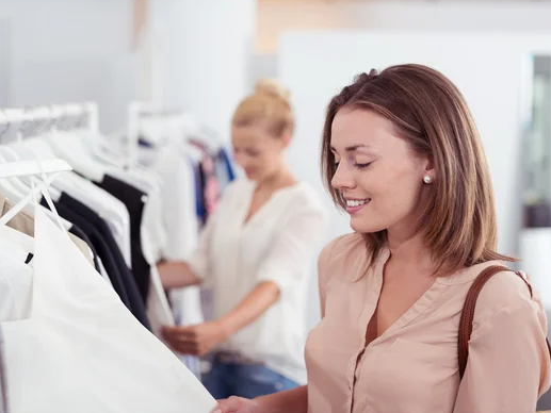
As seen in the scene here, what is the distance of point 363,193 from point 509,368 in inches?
16.4

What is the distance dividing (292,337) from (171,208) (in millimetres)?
954

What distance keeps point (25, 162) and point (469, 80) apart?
12.3 feet

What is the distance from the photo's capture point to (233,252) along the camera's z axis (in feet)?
9.34

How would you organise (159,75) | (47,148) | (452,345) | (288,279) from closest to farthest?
(452,345) → (47,148) → (288,279) → (159,75)

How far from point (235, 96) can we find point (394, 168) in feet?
12.0

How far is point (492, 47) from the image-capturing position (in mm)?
4801

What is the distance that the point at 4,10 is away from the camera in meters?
4.97

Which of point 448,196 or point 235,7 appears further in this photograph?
point 235,7

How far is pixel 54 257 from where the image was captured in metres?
1.39

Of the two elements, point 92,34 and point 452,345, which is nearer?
point 452,345

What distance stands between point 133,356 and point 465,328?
1.97 ft

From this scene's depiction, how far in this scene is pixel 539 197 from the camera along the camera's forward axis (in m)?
5.13

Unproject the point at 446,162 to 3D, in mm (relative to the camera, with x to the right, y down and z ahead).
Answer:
(313, -81, 1565)

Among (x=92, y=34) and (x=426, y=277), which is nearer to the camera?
(x=426, y=277)

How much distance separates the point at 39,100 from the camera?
17.4 feet

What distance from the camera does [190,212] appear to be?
11.6ft

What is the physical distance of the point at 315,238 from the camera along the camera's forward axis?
2.78 m

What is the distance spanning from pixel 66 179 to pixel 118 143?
1391mm

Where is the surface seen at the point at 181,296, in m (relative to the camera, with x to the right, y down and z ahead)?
(-0.42, 0.40, 3.81)

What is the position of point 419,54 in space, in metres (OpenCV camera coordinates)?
(0.80, -0.85, 4.76)

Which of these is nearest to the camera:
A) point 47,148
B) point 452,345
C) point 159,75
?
point 452,345

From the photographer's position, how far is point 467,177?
1.59 meters
